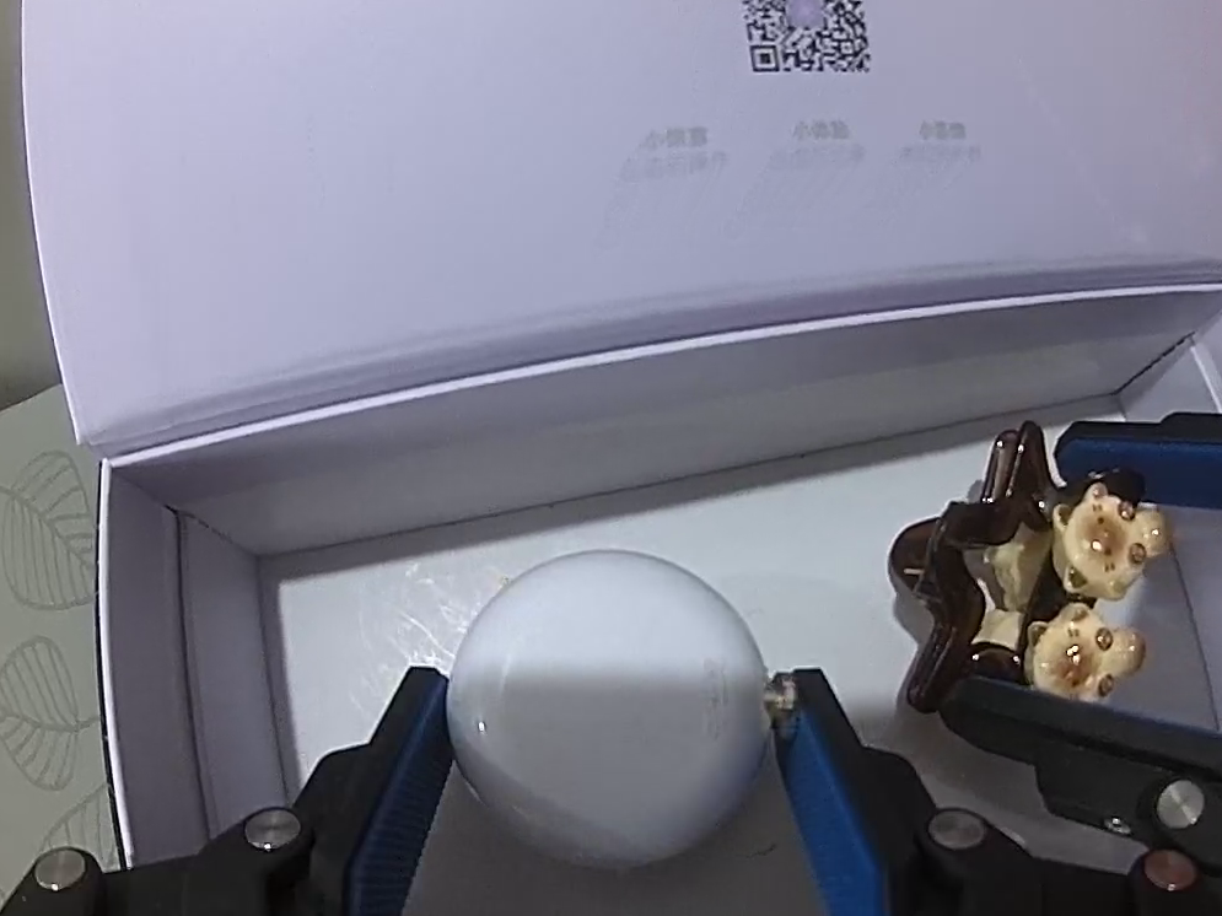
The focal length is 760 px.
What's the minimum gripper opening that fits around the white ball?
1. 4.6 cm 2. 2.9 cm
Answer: 1
